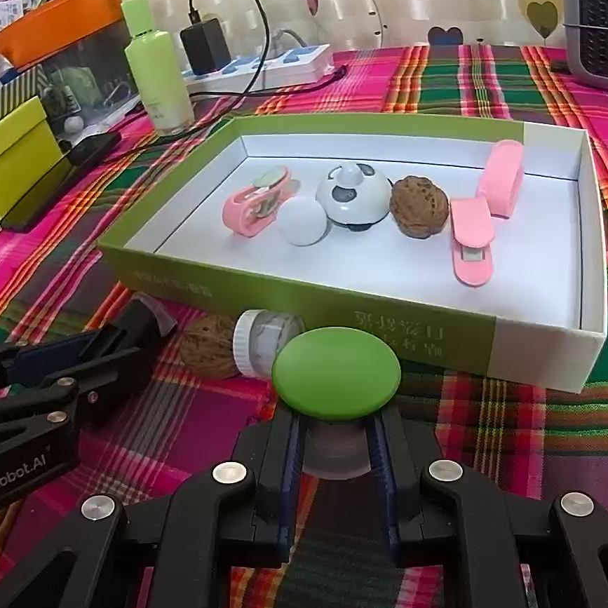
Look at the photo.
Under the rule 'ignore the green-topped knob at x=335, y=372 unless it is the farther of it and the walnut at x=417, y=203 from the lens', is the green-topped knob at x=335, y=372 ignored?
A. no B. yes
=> B
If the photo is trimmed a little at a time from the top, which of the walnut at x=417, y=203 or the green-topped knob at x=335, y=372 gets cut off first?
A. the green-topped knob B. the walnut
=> B
